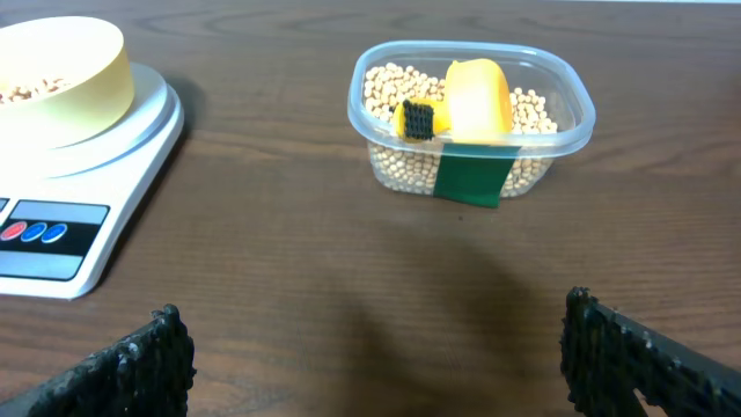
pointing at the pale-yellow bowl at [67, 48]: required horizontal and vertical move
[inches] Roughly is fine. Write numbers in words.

ten inches left, then two inches up

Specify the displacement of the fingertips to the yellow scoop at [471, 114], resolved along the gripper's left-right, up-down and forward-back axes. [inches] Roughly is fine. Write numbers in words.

two inches right, then one inch up, then six inches forward

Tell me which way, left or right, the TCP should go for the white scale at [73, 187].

left

